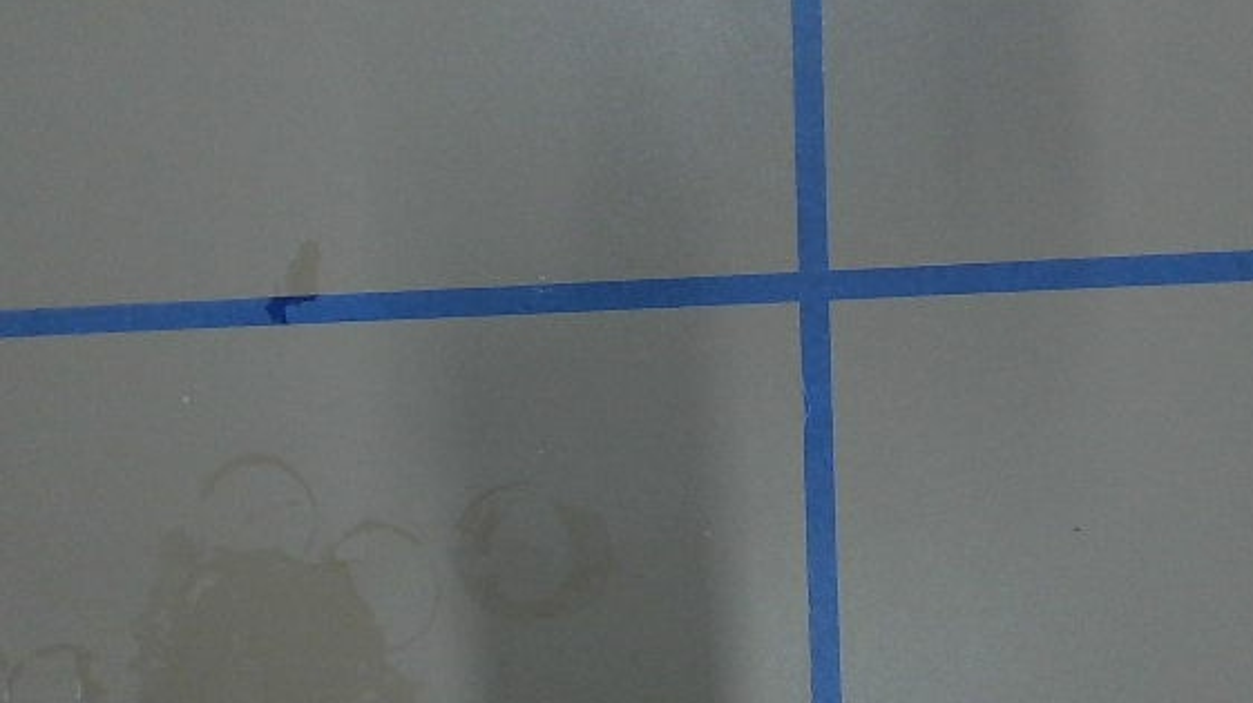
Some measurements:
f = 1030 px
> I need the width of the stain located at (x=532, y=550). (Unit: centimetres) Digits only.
5.4
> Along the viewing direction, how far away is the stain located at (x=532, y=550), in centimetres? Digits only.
35.5
